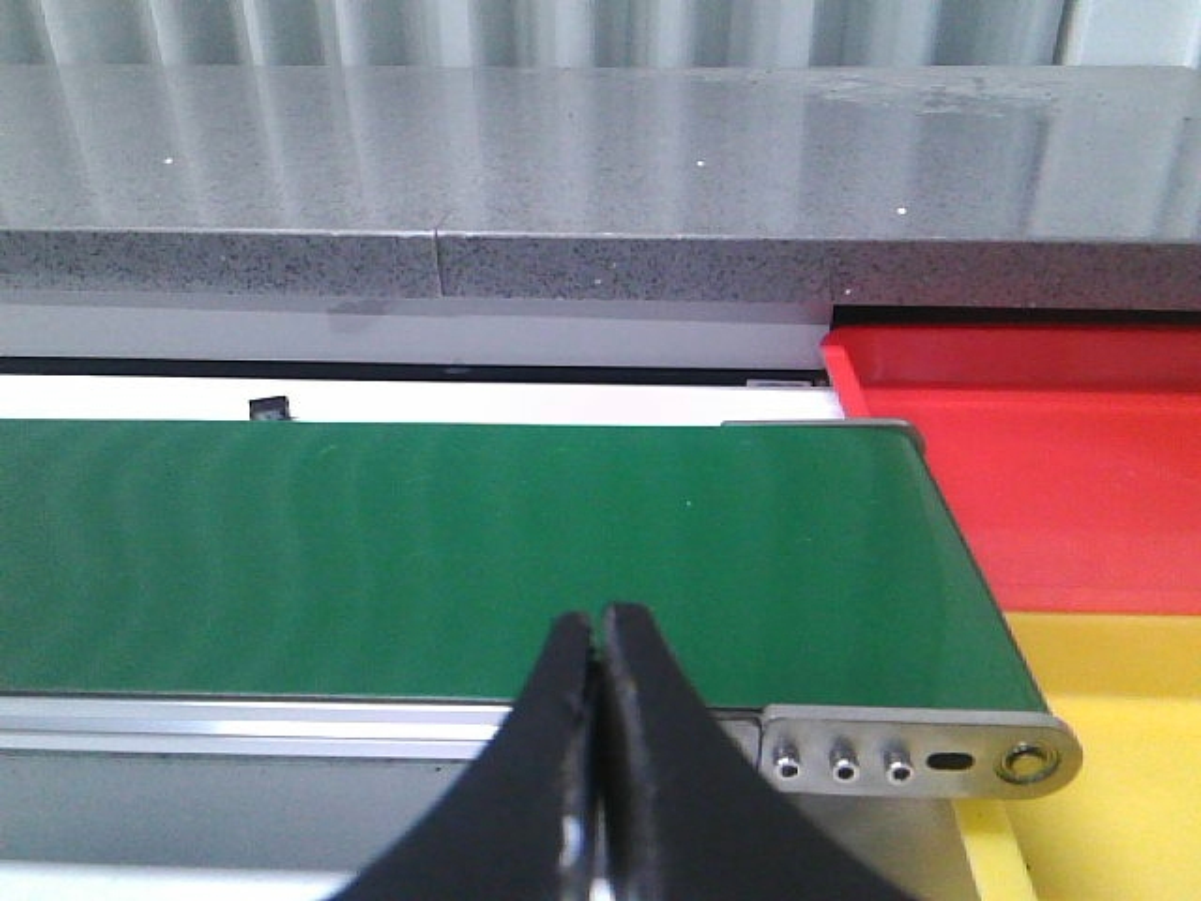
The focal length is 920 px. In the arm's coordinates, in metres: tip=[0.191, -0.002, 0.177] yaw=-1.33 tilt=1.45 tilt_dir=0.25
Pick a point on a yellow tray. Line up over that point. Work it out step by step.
Yellow tray: pixel (1119, 834)
Spot straight below the gripper: below the picture
Offset right in the picture ≈ 0.147 m
Offset up in the picture ≈ 0.107 m
Picture right, in the arm's axes = (cos(yaw), sin(yaw)) = (cos(-1.33), sin(-1.33)) = (0.238, -0.971)
Picture up, in the arm's axes = (-sin(yaw), cos(yaw)) = (0.971, 0.238)
Move = offset right × picture right + offset up × picture up = 0.147 × (0.238, -0.971) + 0.107 × (0.971, 0.238) = (0.139, -0.117) m
New position = tip + move = (0.191, -0.002) + (0.139, -0.117) = (0.330, -0.119) m
Length of the move = √(0.139² + (-0.117)²) = 0.182 m
Lined up already (within 0.02 m)? 0.182 ≥ 0.02, so no
